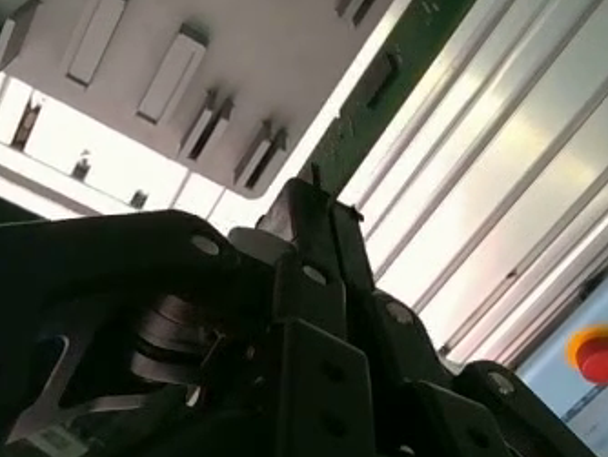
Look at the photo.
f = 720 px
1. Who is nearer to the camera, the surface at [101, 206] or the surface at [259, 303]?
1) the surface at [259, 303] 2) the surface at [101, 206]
1
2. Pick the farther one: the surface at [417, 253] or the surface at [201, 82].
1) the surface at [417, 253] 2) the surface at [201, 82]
1
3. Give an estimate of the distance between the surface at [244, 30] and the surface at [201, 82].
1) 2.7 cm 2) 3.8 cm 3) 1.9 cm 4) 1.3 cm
2
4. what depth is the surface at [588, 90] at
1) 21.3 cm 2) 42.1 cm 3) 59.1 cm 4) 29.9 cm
2
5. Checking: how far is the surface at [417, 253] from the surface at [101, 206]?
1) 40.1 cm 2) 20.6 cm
2
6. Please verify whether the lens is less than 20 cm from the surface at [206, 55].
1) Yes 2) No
2
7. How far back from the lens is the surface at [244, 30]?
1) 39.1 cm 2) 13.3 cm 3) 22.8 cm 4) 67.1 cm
1
